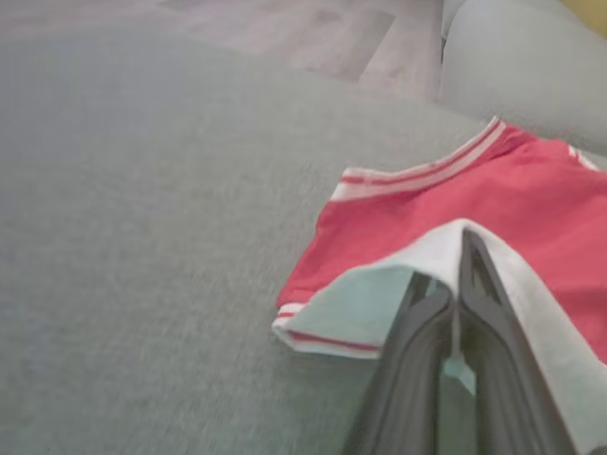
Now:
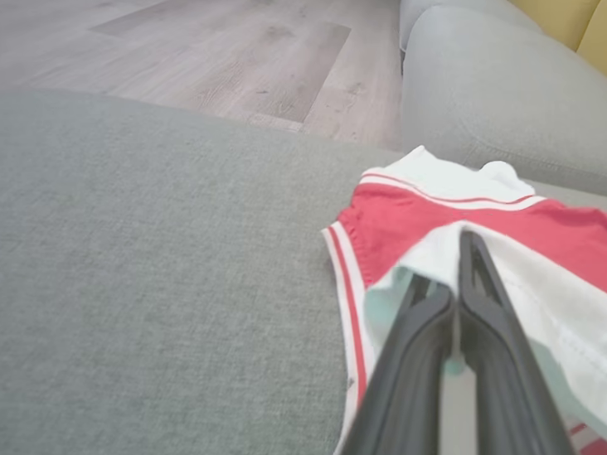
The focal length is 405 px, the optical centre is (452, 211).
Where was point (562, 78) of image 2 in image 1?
[596, 64]
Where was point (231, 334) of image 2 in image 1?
[302, 198]
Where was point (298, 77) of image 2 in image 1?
[344, 58]
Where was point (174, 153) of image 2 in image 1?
[253, 82]
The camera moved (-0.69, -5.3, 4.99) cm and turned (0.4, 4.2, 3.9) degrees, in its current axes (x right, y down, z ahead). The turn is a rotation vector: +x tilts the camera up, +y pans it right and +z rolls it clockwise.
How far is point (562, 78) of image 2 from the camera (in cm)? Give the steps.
Match in image 1: (596, 64)
Lens distortion: small
Without the rotation = (596, 64) rotated by (-0.4, -4.2, -3.9) degrees = (553, 62)
Parallax in y = 62 - 78 = -16 px
Pixels from centre = 62 - 211 = -149 px
Depth = (focal length × move down - pixels from centre × move ahead) / parallax = (405 × (-5.3) - (-149) × 4.99) / (-16) = (-2146.5 - (-743.51)) / (-16) = -1402.99 / (-16) = 87.7 cm
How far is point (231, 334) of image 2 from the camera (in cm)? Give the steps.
Match in image 1: (302, 198)
Lens distortion: small
Without the rotation = (302, 198) rotated by (-0.4, -4.2, -3.9) degrees = (267, 212)
Parallax in y = 212 - 334 = -122 px
Pixels from centre = 212 - 211 = 1 px
Depth = (focal length × move down - pixels from centre × move ahead) / parallax = (405 × (-5.3) - 1 × 4.99) / (-122) = (-2146.5 - 4.99) / (-122) = -2151.49 / (-122) = 17.6 cm
